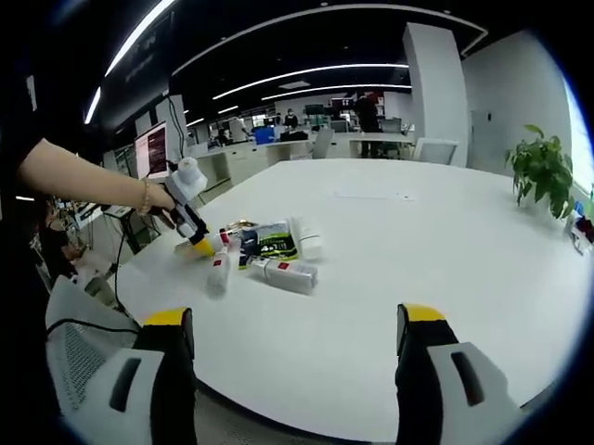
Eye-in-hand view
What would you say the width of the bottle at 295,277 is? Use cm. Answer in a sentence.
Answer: A grasp on the bottle at 295,277 requires a jaw opening of about 4.5 cm.
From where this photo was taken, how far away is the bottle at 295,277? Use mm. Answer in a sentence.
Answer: The range from the camera to the bottle at 295,277 is 290 mm.
